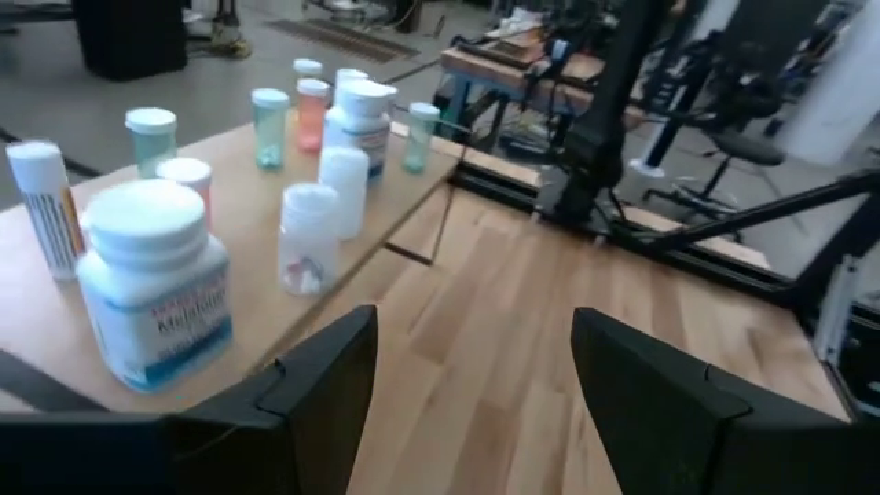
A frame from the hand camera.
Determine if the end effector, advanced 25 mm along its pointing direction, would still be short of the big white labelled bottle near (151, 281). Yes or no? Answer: Yes
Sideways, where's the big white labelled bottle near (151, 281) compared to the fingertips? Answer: Left by 120 mm
